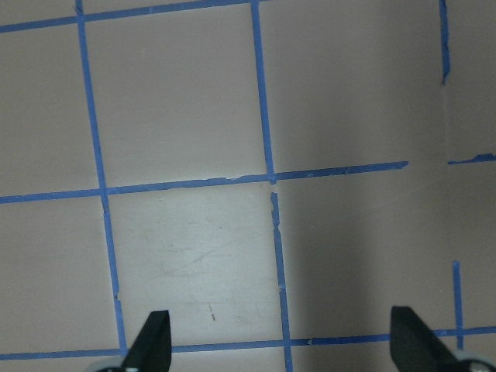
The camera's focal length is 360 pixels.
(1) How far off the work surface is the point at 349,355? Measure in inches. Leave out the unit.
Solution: 0.0
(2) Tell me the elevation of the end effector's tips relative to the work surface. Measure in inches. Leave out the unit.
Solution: 13.6
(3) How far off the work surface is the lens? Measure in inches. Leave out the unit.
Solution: 19.7
